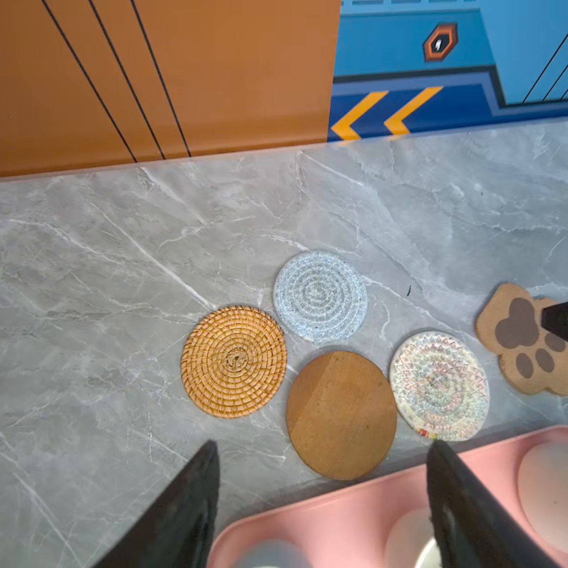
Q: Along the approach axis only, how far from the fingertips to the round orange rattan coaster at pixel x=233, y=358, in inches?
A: about 7.8 inches
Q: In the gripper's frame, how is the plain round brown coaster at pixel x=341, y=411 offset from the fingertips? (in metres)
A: right: 0.018 metres, down: 0.159 metres, forward: 0.162 metres
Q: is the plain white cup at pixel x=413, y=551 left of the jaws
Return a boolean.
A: false
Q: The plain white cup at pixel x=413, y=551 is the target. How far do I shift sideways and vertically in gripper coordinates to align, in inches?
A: right: 2.3 inches, down: 5.8 inches
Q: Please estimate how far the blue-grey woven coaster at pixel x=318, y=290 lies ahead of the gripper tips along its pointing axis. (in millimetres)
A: about 259 millimetres
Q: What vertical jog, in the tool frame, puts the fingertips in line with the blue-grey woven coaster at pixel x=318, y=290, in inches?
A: down: 3.4 inches
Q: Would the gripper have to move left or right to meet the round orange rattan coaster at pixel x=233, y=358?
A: left
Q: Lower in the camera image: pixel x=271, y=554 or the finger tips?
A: pixel x=271, y=554
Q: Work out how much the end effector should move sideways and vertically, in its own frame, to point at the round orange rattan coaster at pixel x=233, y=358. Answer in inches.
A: left: 3.6 inches, down: 5.0 inches
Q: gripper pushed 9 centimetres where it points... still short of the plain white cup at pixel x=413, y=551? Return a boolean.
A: false
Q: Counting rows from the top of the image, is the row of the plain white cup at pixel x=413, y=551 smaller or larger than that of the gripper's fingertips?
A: larger
